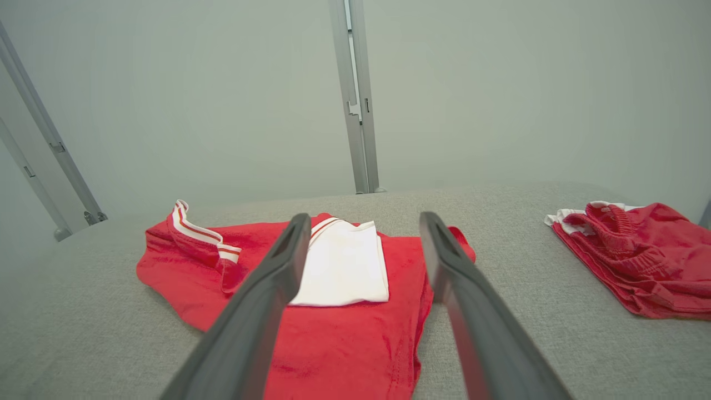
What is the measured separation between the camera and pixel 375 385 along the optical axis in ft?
0.623

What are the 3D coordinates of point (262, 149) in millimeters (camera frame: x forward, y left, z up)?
(741, 249, 134)

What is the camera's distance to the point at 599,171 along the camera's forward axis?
0.653 metres

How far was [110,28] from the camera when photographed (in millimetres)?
656

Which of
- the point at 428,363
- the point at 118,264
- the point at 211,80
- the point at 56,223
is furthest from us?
the point at 56,223

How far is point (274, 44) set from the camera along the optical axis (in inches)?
25.15

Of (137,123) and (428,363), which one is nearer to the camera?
(428,363)

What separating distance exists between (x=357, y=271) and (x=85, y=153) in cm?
100.1

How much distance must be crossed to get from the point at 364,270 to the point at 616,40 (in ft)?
2.387

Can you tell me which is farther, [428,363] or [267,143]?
[267,143]

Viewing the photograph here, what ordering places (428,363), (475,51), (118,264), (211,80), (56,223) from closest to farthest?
(428,363)
(118,264)
(475,51)
(211,80)
(56,223)

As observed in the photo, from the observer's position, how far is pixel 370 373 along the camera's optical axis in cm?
19.8

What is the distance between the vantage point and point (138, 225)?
19.02 inches

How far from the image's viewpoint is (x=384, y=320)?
9.19 inches

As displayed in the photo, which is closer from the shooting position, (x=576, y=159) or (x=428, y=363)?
(x=428, y=363)

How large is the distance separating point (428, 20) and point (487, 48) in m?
0.142

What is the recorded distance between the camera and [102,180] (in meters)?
0.836

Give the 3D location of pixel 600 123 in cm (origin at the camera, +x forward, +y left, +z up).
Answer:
(61.1, -56.8, 17.5)

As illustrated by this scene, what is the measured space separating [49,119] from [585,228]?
1.283 metres

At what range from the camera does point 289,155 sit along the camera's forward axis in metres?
0.738

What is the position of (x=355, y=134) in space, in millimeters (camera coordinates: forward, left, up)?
(697, -4, 165)

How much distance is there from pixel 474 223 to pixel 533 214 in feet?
0.281

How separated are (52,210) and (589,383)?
1.207 metres
